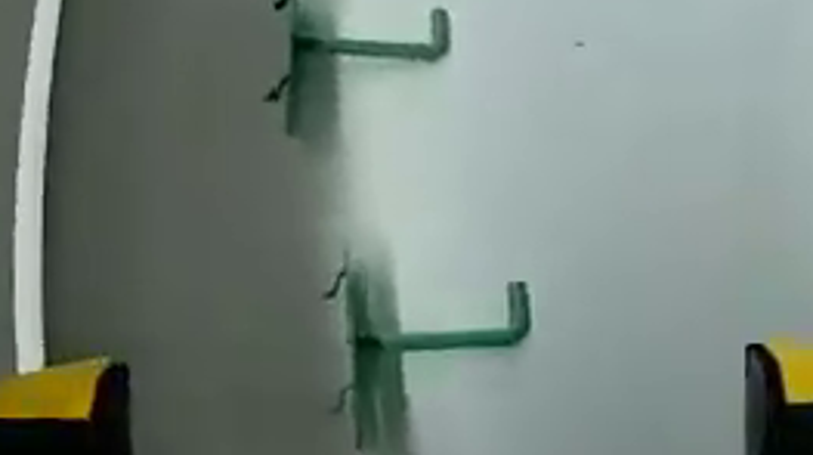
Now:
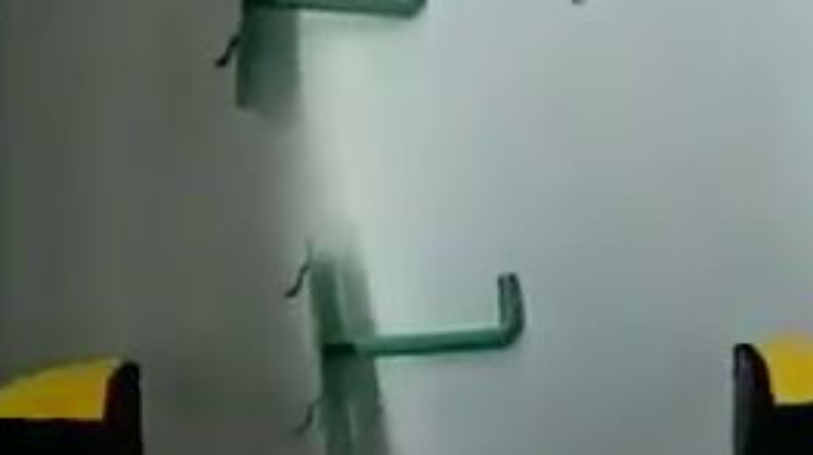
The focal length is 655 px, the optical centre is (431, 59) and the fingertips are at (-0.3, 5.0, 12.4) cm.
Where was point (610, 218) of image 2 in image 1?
[613, 234]
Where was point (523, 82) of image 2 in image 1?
[537, 114]
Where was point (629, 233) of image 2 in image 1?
[629, 248]
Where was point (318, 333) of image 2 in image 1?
[351, 330]
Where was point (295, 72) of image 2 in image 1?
[335, 108]
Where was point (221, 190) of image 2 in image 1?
[269, 207]
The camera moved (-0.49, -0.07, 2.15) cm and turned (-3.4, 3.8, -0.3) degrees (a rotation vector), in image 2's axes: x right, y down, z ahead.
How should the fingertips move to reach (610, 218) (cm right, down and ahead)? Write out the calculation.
Same point in image 1: (613, 234)
Lens distortion: small
With the camera's turn undone = (613, 234) rotated by (3.4, -3.8, 0.3) degrees = (564, 191)
Shift in x = 564 − 610 = -46 px
Pixels from centre = 564 − 431 = 133 px
Depth = (focal length × move right − pixels from centre × move ahead) ÷ shift = (655 × (-0.49) − 133 × 2.15) ÷ (-46) = (-320.95 − 285.95) ÷ (-46) = -606.9 ÷ (-46) = 13.2 cm
Right of the camera ≈ 3.8 cm
Down from the camera ≈ 3.3 cm
From the fingertips = (right, down, depth) − fingertips = (3.8, 3.3, 13.2) − (-0.3, 5.0, 12.4) = (4.1, -1.7, 0.8) cm
Between the fingers? maybe
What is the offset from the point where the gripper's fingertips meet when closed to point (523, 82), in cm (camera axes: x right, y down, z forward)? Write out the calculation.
Same point in image 1: (537, 114)
Lens distortion: small
With the camera's turn undone = (537, 114) rotated by (3.4, -3.8, 0.3) degrees = (492, 75)
Shift in x = 492 − 523 = -31 px
Pixels from centre = 492 − 431 = 61 px
Depth = (focal length × move right − pixels from centre × move ahead) ÷ shift = (655 × (-0.49) − 61 × 2.15) ÷ (-31) = (-320.95 − 131.15) ÷ (-31) = -452.1 ÷ (-31) = 14.6 cm
Right of the camera = (x − centre x) × depth ÷ focal length = (523 − 431) × 14.6 ÷ 655 = 2.1 cm
Down from the camera = (y − centre y) × depth ÷ focal length = (82 − 59) × 14.6 ÷ 655 = 0.5 cm
From the fingertips = (right, down, depth) − fingertips = (2.1, 0.5, 14.6) − (-0.3, 5.0, 12.4) = (2.4, -4.5, 2.2) cm
Between the fingers? no
